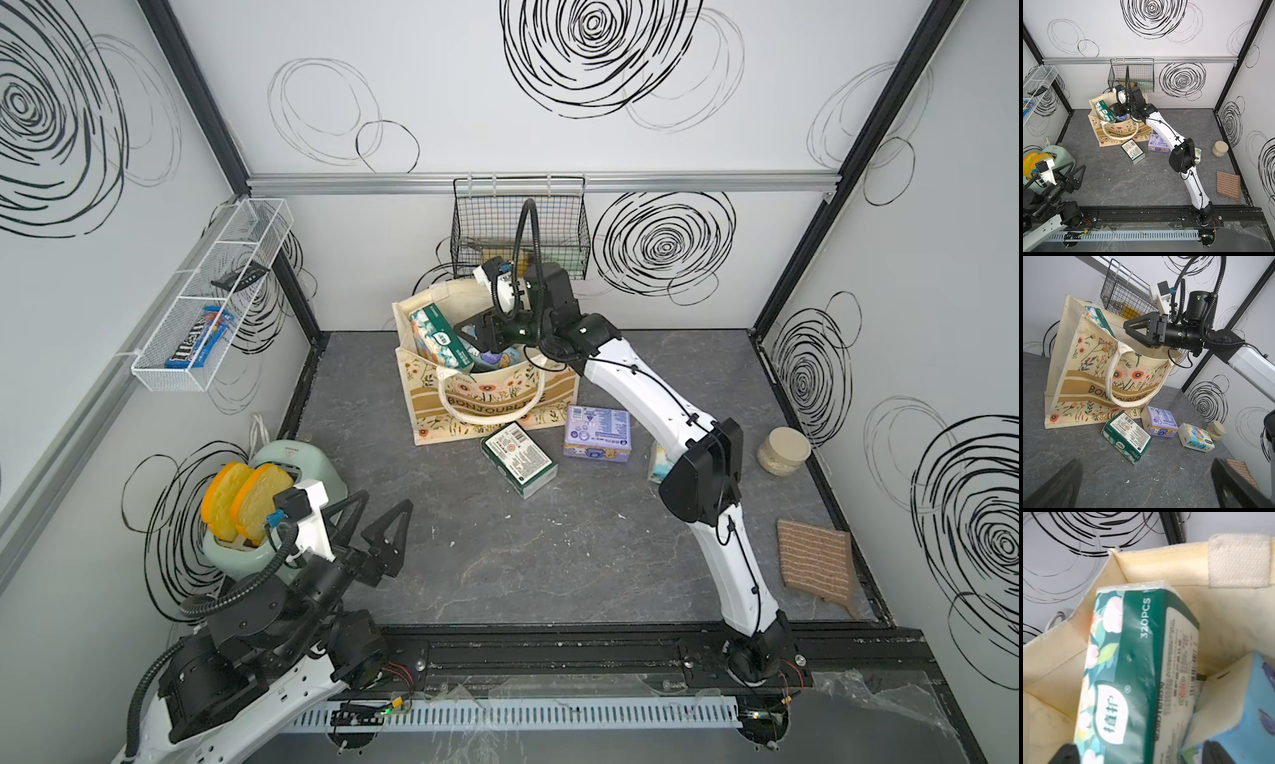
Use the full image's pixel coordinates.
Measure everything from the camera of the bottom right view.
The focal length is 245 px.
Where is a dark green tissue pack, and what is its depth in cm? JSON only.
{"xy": [1138, 680], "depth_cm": 13.6}
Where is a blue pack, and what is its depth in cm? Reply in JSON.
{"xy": [1269, 729], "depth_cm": 14.8}
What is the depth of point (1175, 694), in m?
0.152
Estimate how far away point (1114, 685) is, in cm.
14.0
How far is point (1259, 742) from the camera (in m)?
0.138
